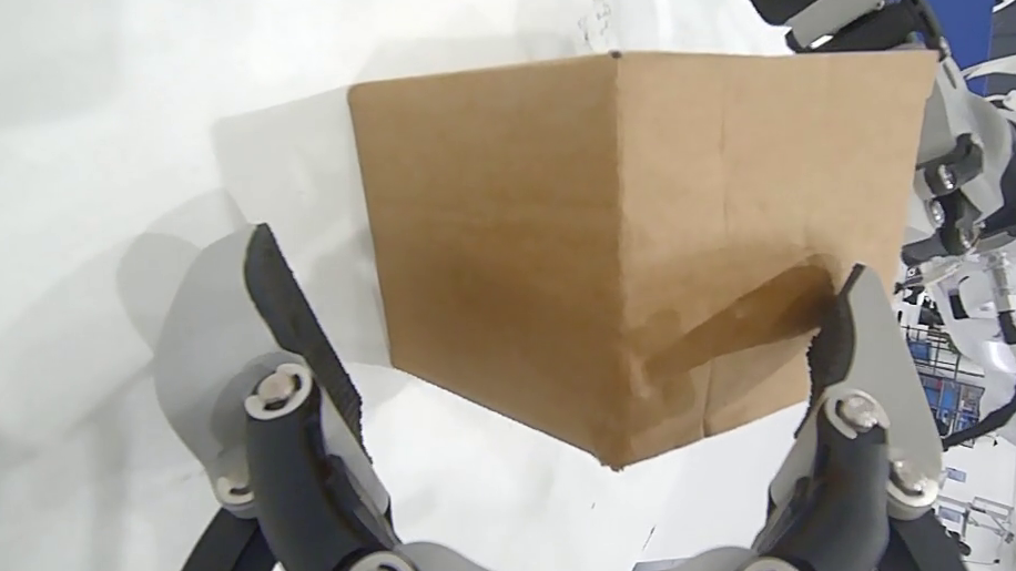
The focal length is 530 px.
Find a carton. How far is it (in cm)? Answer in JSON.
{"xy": [635, 226], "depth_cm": 9.2}
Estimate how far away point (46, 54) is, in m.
0.09
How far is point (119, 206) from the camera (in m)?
0.10
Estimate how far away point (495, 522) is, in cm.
20.1
